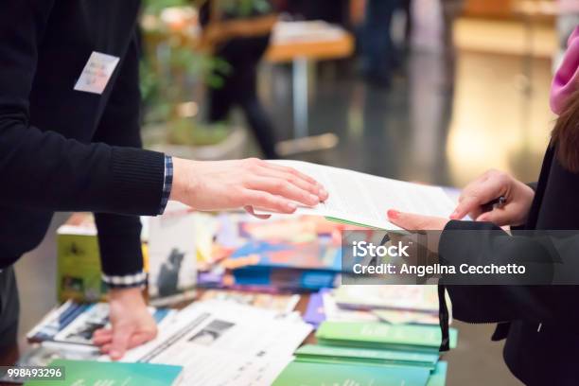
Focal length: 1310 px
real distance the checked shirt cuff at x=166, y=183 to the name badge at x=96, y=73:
0.29 m
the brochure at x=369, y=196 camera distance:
1.96 m
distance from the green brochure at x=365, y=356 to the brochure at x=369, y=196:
0.29 m
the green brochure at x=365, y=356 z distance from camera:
2.10 m
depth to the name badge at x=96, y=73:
2.07 m
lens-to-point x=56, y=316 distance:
2.30 m
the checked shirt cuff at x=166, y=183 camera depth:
1.88 m
